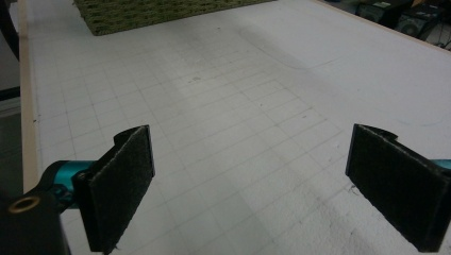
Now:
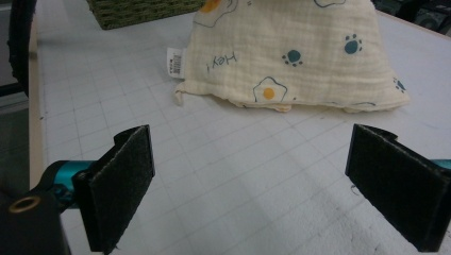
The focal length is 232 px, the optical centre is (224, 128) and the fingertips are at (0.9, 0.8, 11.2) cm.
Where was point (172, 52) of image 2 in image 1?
[162, 57]
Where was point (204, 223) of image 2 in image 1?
[193, 215]
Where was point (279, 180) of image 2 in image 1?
[263, 173]
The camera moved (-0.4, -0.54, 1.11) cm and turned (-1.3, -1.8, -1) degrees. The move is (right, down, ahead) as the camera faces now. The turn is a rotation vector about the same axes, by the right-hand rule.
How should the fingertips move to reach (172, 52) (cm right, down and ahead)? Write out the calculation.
Same point in image 1: (162, 57)
Lens distortion: small
Corrected for the turn = (162, 57) rotated by (1.3, 1.8, 1) degrees = (171, 51)
Shift in x = 171 - 172 = -1 px, too small to triangulate
Estimated depth ≈ 24.5 cm
Right of the camera = (x - centre x) * depth / focal length = (172 - 224) * 24.5 / 232 = -5.5 cm
Down from the camera = (y - centre y) * depth / focal length = (52 - 128) * 24.5 / 232 = -8.0 cm
Offset = (right, down, depth) - fingertips = (-5.5, -8.0, 24.5) - (0.9, 0.8, 11.2) = (-6.4, -8.8, 13.3) cm
Would closing now pinch that exact spot? no
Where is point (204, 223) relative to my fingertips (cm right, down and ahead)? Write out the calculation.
Same point in image 1: (193, 215)
Lens distortion: small
Corrected for the turn = (193, 215) rotated by (1.3, 1.8, 1) degrees = (199, 208)
Shift in y = 208 - 223 = -15 px
Pixels from centre = 208 - 128 = 80 px
Depth = (focal length * move down - pixels from centre * move ahead) / shift = (232 * (-0.54) - 80 * 1.11) / (-15) = (-125.28 - 88.8) / (-15) = -214.08 / (-15) = 14.3 cm
Right of the camera = (x - centre x) * depth / focal length = (204 - 224) * 14.3 / 232 = -1.2 cm
Down from the camera = (y - centre y) * depth / focal length = (223 - 128) * 14.3 / 232 = 5.9 cm
Offset = (right, down, depth) - fingertips = (-1.2, 5.9, 14.3) - (0.9, 0.8, 11.2) = (-2.1, 5.1, 3.1) cm
Would closing now pinch that exact spot? no
